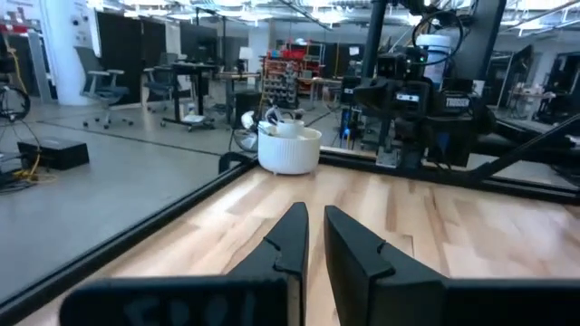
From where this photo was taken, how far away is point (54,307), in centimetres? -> Point (54,307) sits about 24.9 cm away.
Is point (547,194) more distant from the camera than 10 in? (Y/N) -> Y.
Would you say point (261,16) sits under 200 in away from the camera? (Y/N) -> Y.
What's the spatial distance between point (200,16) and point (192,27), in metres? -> Roughly 0.293 m in a straight line.
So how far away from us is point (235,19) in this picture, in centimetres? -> 372.5 cm, roughly.
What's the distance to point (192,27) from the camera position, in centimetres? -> It's about 356.4 cm away.
